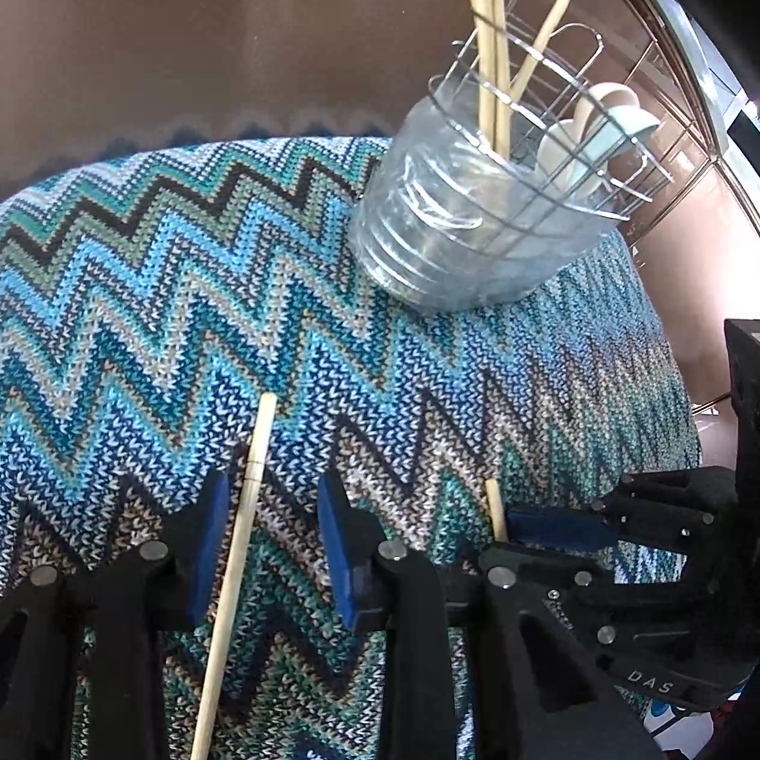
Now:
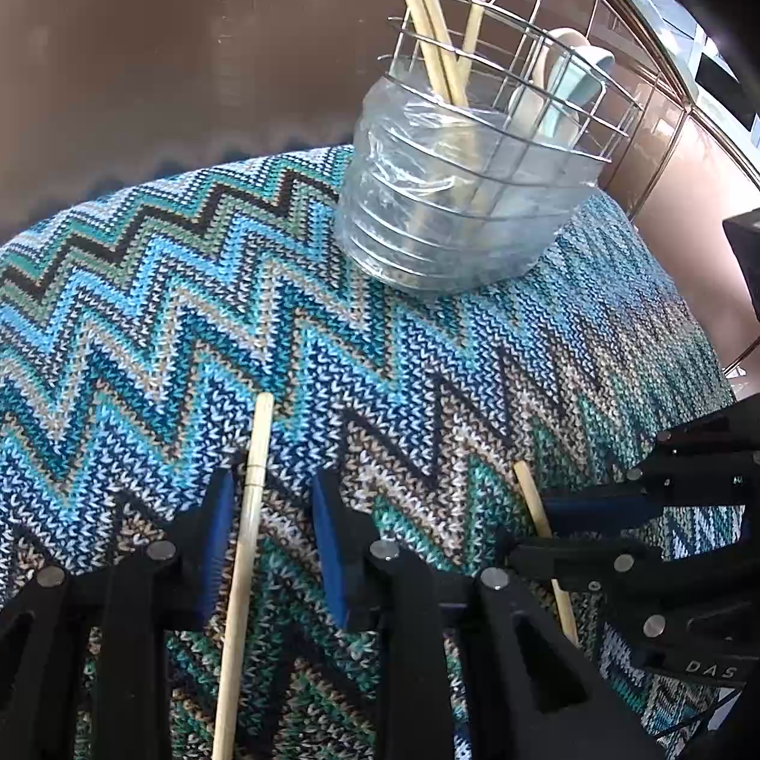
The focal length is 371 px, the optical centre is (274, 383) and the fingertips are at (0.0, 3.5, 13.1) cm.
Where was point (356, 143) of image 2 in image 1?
[387, 155]
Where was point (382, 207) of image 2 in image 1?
[403, 227]
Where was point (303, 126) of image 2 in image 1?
[327, 110]
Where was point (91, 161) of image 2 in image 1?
[106, 123]
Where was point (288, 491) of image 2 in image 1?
[281, 486]
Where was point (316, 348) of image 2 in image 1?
[319, 352]
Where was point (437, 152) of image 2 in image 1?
[470, 195]
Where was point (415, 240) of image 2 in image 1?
[427, 263]
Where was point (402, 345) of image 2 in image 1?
[398, 357]
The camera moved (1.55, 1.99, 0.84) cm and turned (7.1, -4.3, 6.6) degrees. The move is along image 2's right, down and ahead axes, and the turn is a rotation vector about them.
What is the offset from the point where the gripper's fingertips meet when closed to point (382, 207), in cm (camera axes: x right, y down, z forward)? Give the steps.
Match in image 1: (403, 227)
Lens distortion: large, but it mostly cancels out here
Corrected for the turn = (403, 227) rotated by (-7.1, 4.3, -6.6) degrees = (412, 260)
Disparity in y = 260 − 207 = 53 px
Pixels from centre = 260 − 383 = -123 px
Depth = (focal length × move down − pixels from centre × move ahead) ÷ disparity = (371 × 1.99 − (-123) × 0.84) ÷ 53 = (738.29 − (-103.32)) ÷ 53 = 841.61 ÷ 53 = 15.9 cm
Right of the camera ≈ 5.2 cm
Down from the camera ≈ -8.5 cm
Offset = (right, down, depth) − fingertips = (5.2, -8.5, 15.9) − (0.0, 3.5, 13.1) = (5.2, -12.0, 2.8) cm
Between the fingers? no
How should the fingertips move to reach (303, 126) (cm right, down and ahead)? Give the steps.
Match in image 1: (327, 110)
Lens distortion: too large to triangulate
Estimated depth ≈ 22.4 cm
Right of the camera ≈ 2.1 cm
Down from the camera ≈ -18.9 cm
Offset = (right, down, depth) − fingertips = (2.1, -18.9, 22.4) − (0.0, 3.5, 13.1) = (2.1, -22.4, 9.3) cm
Between the fingers? no
